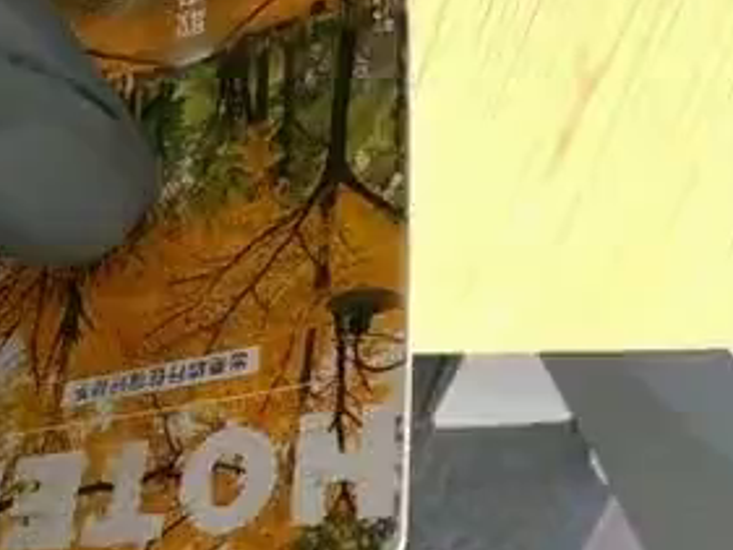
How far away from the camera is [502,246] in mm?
356

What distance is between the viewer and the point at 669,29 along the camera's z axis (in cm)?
35.0

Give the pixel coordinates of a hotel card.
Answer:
(212, 251)

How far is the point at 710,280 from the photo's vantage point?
1.402 feet

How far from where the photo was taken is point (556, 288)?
0.38 m

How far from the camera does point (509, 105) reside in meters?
0.33

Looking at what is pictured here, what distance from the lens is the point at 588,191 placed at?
366 mm

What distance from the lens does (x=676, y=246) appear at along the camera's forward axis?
1.332 feet
